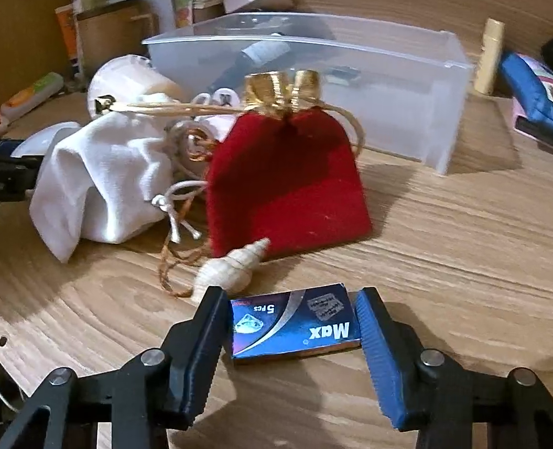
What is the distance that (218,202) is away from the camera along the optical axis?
0.455ft

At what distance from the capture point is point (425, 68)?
0.520 ft

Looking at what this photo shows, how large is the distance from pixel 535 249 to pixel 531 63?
0.254 m

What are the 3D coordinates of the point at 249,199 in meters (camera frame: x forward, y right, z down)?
(0.144, -0.012, -0.011)

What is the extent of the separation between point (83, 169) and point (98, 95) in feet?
0.392

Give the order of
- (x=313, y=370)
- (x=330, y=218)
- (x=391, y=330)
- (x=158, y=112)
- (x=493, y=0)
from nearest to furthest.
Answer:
(x=391, y=330) → (x=313, y=370) → (x=158, y=112) → (x=330, y=218) → (x=493, y=0)

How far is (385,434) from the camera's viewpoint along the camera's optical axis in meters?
0.089

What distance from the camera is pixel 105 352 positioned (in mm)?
113

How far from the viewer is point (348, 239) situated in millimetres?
155

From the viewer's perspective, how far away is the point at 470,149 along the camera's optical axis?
0.226 m

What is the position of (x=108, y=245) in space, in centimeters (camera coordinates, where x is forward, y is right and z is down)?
(15.8, -9.0, 1.2)

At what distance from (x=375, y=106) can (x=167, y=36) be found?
0.199 metres

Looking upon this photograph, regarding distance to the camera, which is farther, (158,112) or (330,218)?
(330,218)

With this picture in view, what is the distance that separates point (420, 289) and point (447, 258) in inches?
1.09

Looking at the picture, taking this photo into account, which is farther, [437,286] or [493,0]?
[493,0]

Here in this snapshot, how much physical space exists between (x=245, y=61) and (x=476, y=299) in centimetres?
20.9

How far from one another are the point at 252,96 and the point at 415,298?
11.6 cm

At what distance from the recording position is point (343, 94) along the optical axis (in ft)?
0.650

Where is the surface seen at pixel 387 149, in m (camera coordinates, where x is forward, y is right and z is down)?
(0.212, 0.077, -0.052)

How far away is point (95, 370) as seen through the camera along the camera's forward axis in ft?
0.350

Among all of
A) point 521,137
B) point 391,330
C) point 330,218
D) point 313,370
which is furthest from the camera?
point 521,137

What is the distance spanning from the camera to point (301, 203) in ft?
0.494
